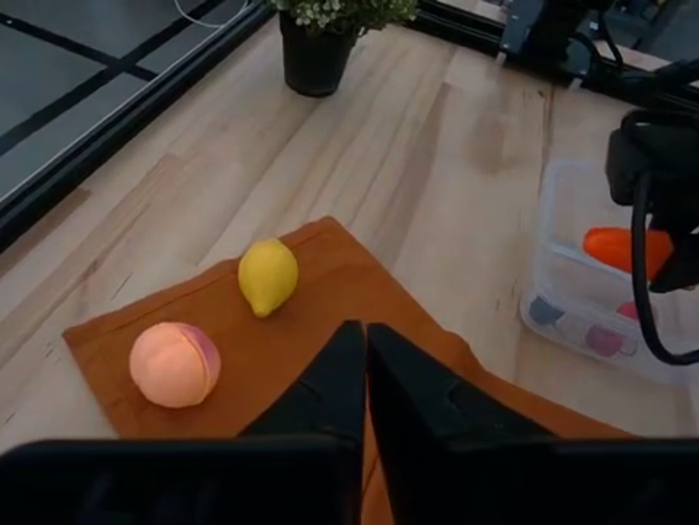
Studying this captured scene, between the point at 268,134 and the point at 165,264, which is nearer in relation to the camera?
the point at 165,264

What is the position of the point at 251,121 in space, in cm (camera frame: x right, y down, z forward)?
(-10.3, -14.7, 48.9)

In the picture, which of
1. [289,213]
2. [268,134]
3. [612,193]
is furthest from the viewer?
[268,134]

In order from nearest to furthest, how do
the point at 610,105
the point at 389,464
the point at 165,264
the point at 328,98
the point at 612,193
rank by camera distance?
1. the point at 389,464
2. the point at 612,193
3. the point at 165,264
4. the point at 328,98
5. the point at 610,105

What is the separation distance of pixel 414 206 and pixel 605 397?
223 mm

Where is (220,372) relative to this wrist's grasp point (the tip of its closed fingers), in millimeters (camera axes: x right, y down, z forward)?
(-90, 53, 200)

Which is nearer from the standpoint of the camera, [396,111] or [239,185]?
[239,185]

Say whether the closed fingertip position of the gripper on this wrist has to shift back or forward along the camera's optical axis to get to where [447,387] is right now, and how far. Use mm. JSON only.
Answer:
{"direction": "back", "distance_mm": 36}

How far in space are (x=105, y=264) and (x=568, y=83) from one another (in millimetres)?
642

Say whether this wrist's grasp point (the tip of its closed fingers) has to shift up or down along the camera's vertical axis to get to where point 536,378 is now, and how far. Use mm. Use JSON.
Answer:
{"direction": "down", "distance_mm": 68}

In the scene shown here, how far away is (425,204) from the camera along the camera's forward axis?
461 mm

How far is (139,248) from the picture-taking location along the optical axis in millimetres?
363

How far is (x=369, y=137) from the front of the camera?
1.679ft

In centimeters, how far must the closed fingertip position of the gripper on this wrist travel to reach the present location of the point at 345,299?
25.8

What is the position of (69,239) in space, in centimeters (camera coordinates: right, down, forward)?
(-21.9, -1.8, 35.4)

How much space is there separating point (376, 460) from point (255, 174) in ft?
0.910

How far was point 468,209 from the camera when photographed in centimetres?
47.0

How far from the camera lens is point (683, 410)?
0.371 meters

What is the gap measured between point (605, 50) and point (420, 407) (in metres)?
0.835

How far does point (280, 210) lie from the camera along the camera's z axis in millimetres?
419

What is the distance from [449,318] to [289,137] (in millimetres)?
247

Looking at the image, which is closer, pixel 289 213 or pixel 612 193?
pixel 612 193

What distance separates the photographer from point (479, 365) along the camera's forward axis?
35.6cm

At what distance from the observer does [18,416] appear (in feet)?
0.886

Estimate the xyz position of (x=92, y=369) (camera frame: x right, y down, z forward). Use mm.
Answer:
(-166, 69, 293)

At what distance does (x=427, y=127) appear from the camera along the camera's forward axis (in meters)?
0.545

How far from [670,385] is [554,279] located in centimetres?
11.9
